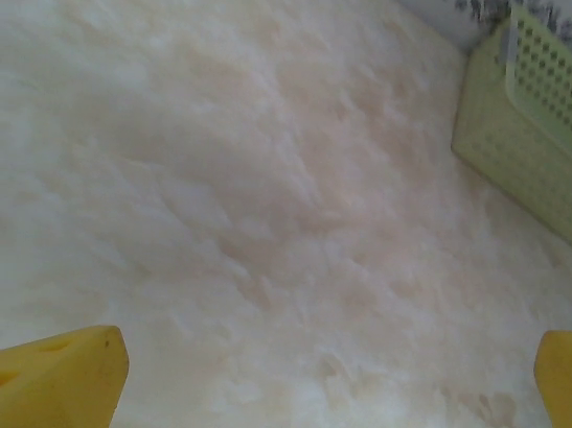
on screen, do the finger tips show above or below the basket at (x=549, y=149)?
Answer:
below
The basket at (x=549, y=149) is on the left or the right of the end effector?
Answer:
right
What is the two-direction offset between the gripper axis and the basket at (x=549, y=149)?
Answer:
right 20.1 cm and down 5.2 cm
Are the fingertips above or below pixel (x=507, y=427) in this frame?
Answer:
above
